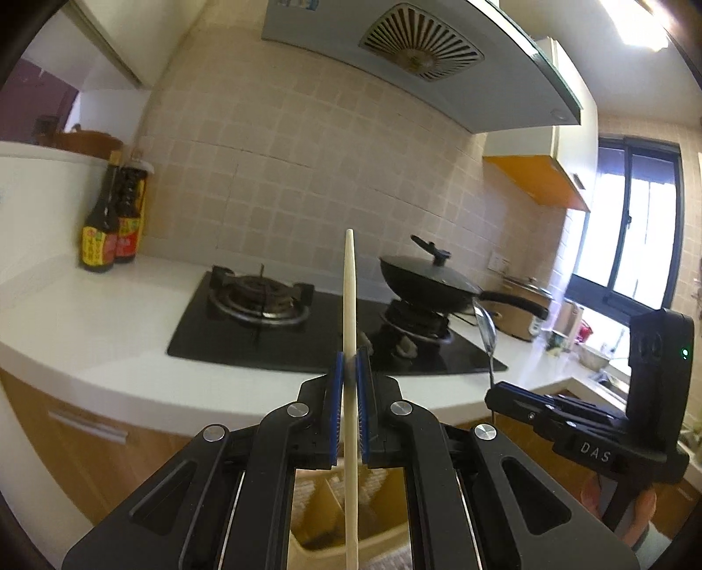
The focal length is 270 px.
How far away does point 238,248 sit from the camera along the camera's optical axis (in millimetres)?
756

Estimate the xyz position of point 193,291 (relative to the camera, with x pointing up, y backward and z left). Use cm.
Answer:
(-0.2, -51.6, 34.1)

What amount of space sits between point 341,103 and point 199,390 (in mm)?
857

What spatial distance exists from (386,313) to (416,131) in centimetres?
66.1

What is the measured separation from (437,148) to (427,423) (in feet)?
3.393

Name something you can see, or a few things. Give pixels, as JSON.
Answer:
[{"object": "chopstick", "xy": [350, 333]}]

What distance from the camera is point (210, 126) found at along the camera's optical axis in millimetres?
603

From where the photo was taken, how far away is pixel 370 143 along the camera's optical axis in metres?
0.791

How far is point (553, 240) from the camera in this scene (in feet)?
3.584

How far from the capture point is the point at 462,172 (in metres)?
0.948

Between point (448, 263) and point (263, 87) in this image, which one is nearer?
point (263, 87)

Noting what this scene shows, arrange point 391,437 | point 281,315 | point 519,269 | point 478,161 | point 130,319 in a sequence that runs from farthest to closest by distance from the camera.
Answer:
point 519,269, point 478,161, point 281,315, point 130,319, point 391,437

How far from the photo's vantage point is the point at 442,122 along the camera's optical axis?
33.36 inches

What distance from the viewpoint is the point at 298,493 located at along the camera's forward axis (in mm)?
179

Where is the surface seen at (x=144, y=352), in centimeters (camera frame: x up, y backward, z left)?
(-8.1, -27.0, 27.0)

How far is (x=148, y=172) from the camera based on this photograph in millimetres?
522

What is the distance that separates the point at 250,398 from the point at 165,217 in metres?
0.657
